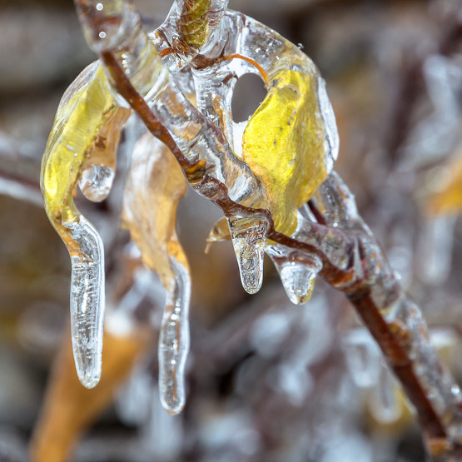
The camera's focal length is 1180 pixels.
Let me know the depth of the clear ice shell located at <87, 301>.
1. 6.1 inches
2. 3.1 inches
1. 6.1 inches
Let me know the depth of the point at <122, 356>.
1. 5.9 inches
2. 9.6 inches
2. 9.6 inches
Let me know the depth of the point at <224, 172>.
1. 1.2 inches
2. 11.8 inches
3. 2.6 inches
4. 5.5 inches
4. 5.5 inches
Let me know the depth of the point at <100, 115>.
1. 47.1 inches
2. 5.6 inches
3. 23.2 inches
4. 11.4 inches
2. 5.6 inches
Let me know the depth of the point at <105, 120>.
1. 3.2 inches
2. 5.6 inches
2. 5.6 inches
